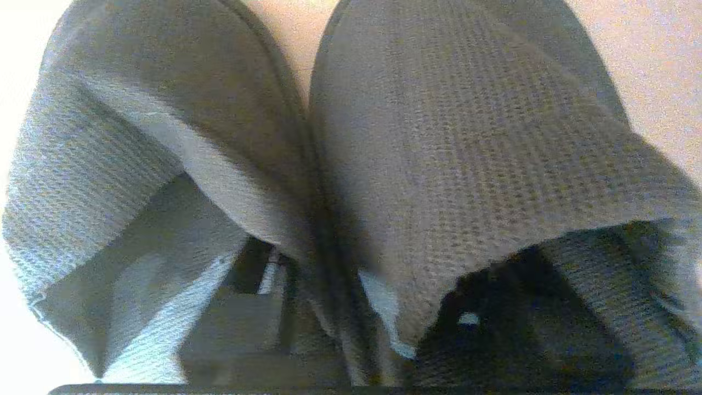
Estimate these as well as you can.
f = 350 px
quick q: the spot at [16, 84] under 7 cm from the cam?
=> no
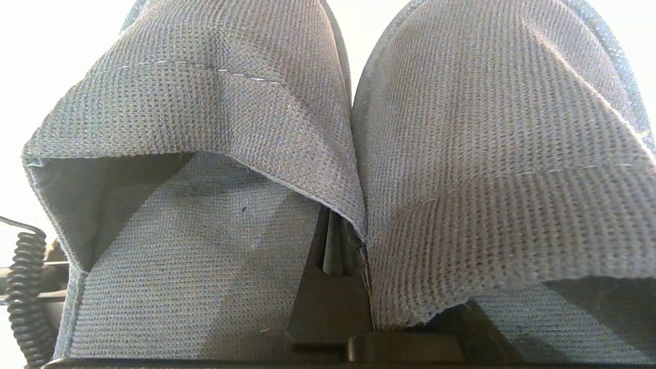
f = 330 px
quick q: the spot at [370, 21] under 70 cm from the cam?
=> yes
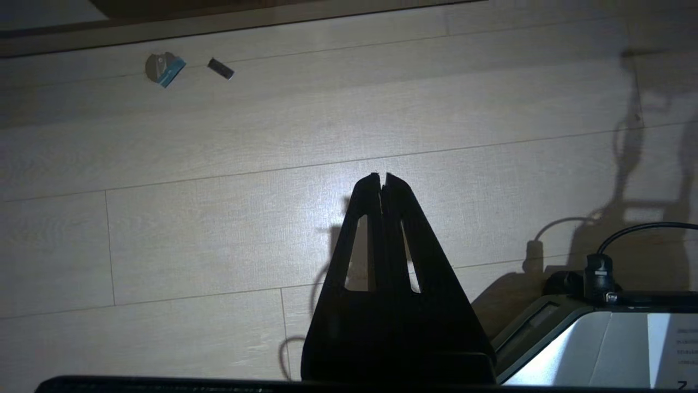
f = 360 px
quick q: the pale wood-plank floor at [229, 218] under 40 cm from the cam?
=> no
